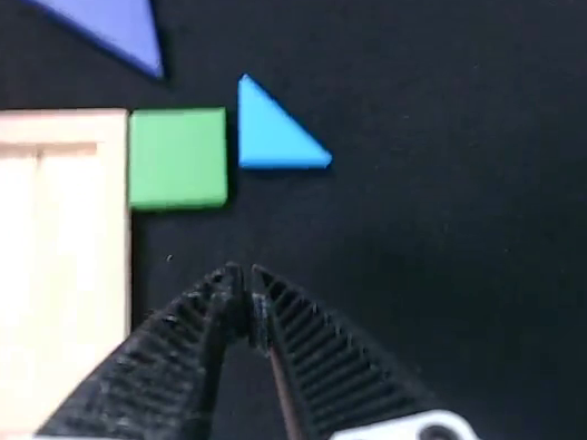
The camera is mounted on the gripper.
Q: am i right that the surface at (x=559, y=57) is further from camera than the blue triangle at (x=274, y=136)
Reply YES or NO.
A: YES.
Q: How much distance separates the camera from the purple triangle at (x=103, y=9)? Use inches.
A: 8.1 in.
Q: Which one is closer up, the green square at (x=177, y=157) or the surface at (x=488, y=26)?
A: The green square at (x=177, y=157).
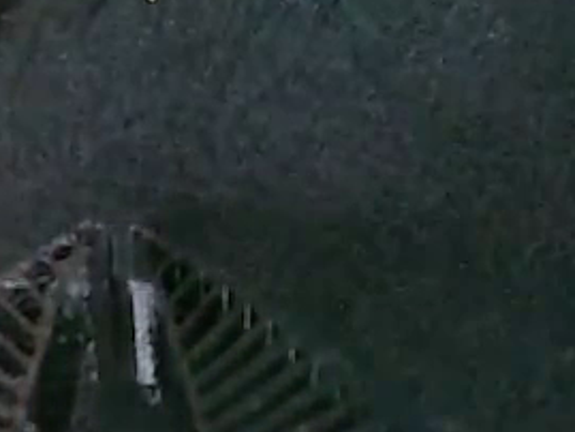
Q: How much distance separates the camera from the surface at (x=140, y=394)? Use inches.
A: 5.4 in.
